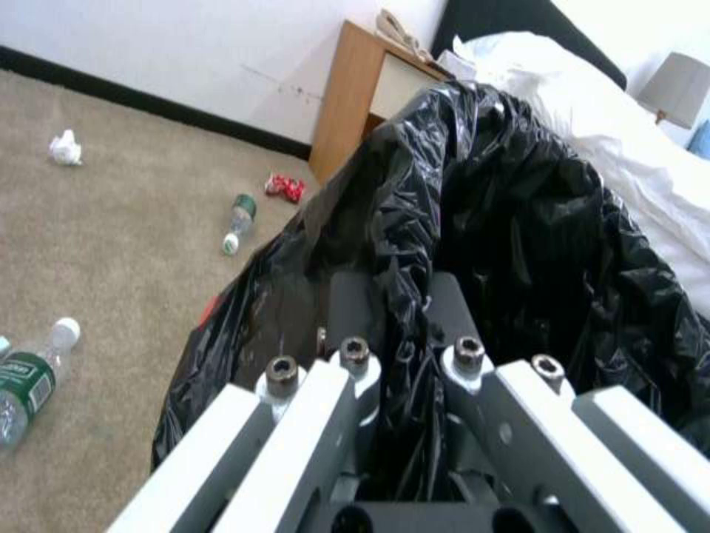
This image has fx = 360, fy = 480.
The camera is separated from the surface at (x=656, y=106) by 229.4 cm.
Relative to the camera, the surface at (x=58, y=24) sits at a depth of 101.7 cm.
The surface at (x=151, y=349) is at a depth of 60.3 cm.
Weighing the surface at (x=122, y=71) against the surface at (x=15, y=176) for camera distance, the nearer is the surface at (x=15, y=176).
Looking through the camera, the surface at (x=77, y=116) is about 99.2 cm away.
The range from the camera to the surface at (x=677, y=123) is 227.2 cm.
The segment joining the surface at (x=15, y=176) and the surface at (x=77, y=116) has a length of 31.2 cm.
